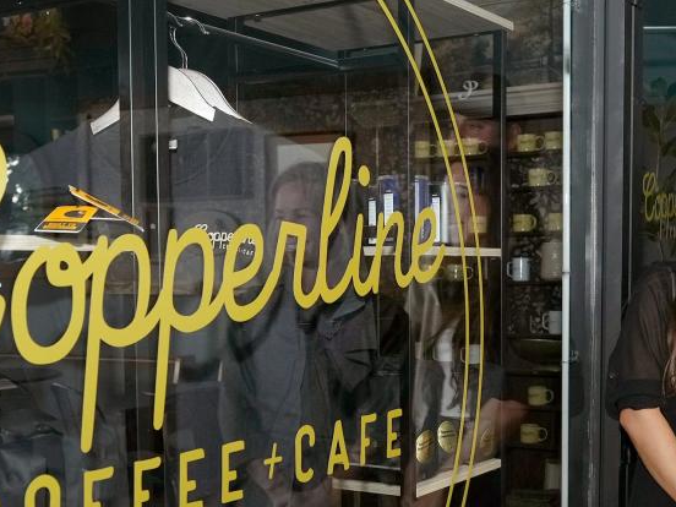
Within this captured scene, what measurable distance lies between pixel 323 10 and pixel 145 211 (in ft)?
1.60

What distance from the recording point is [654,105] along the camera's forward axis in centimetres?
246

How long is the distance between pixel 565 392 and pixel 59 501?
134 centimetres

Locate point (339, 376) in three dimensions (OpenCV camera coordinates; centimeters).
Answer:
(0, 19, 157)

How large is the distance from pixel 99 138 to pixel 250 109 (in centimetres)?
27

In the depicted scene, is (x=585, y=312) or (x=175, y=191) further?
(x=585, y=312)

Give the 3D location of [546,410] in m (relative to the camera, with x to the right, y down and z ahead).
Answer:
(0.45, 0.34, 2.16)

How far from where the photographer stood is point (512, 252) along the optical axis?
2.03 m

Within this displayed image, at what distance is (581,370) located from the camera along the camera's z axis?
86.2 inches

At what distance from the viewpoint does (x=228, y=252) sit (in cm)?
132

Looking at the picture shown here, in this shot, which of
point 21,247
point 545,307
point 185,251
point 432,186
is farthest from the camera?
point 545,307

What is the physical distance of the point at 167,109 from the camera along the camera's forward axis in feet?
4.07

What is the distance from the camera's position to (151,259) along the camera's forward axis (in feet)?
3.99

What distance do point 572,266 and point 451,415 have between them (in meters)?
0.53

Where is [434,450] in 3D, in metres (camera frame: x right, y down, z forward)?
(0.17, 0.35, 1.81)

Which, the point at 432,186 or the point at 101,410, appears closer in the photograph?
the point at 101,410

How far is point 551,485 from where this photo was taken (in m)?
2.18

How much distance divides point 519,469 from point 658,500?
0.31 metres

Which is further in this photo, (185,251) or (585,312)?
(585,312)

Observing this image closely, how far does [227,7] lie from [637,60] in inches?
47.7

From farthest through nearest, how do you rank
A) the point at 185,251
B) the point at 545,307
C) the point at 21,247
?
the point at 545,307 → the point at 185,251 → the point at 21,247

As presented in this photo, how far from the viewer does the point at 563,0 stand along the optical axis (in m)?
2.16

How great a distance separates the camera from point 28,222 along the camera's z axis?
1070mm
